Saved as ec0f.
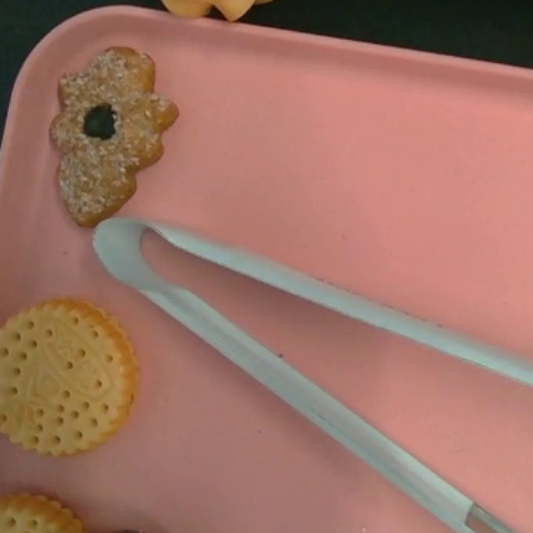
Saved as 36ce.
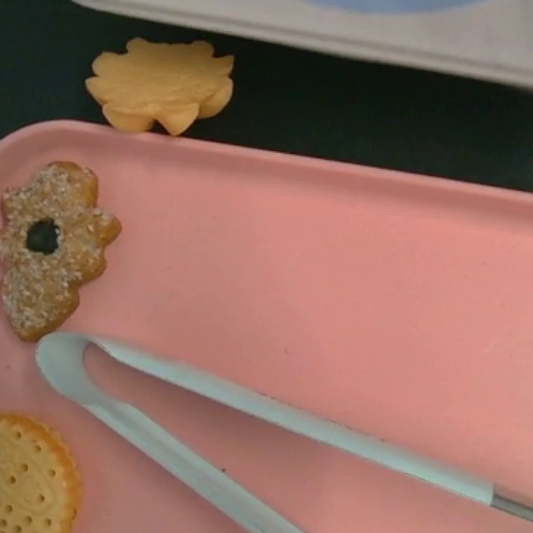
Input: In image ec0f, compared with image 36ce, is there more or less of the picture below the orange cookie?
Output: More
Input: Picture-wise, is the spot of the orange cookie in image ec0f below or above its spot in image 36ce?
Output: Above
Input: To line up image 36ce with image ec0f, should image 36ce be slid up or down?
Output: Up
